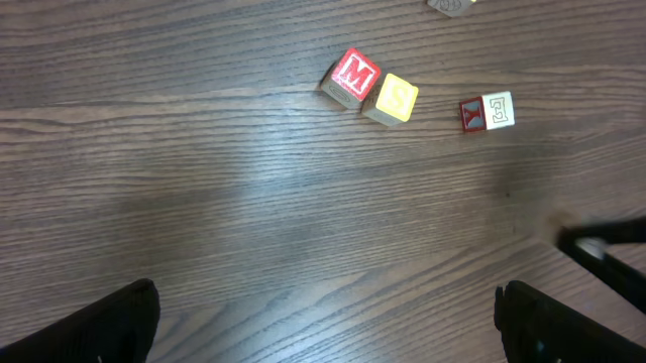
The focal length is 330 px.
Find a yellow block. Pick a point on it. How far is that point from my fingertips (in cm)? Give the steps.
Where the fingertips would meet: at (321, 298), depth ~ 9.5 cm
Yellow block: at (398, 95), depth ~ 25.4 cm
Forward = object depth - fingertip depth = 25.4 - 9.5 = 15.9 cm
Right of the fingertips ~ 5.8 cm
Down from the fingertips ~ -10.1 cm
Distance = sqrt(forward**2 + right**2 + down**2) = sqrt(15.9**2 + 5.8**2 + (-10.1)**2) = 19.7 cm
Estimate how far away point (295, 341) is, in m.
0.270
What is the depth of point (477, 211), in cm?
31.3
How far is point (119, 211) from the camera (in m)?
0.233
